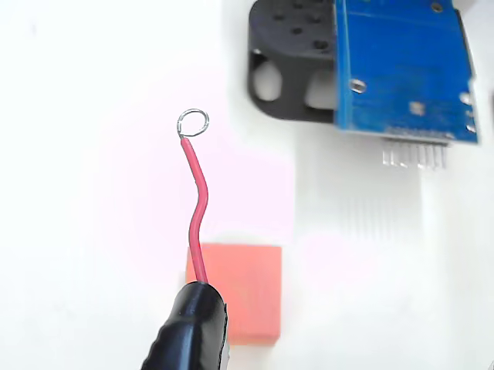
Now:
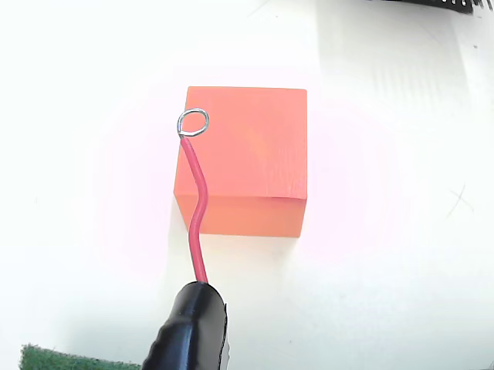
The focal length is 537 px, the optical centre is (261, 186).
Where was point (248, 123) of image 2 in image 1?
[238, 275]
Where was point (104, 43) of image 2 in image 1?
[109, 162]
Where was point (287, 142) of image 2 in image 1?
[267, 291]
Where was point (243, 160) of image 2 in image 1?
[234, 306]
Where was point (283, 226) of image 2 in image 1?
[265, 341]
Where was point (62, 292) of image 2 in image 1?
out of view
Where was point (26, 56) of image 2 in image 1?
[39, 168]
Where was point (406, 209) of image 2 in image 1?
[362, 320]
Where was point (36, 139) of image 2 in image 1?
[59, 254]
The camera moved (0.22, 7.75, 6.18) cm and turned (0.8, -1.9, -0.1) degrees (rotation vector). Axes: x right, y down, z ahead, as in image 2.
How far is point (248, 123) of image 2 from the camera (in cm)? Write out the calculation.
In image 1: (238, 275)
Lens distortion: small
Corrected for the turn = (238, 275) rotated by (-0.8, 1.9, 0.1) degrees = (256, 283)
Shift in y = 283 - 123 = 160 px
Pixels from centre = 283 - 186 = 97 px
Depth = (focal length * move down - pixels from centre * move ahead) / shift = (537 * 7.75 - 97 * 6.18) / 160 = (4161.75 - 599.46) / 160 = 3562.29 / 160 = 22.3 cm
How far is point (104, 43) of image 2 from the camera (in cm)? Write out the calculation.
In image 1: (109, 162)
Lens distortion: too large to triangulate
Estimated depth ~ 30.8 cm
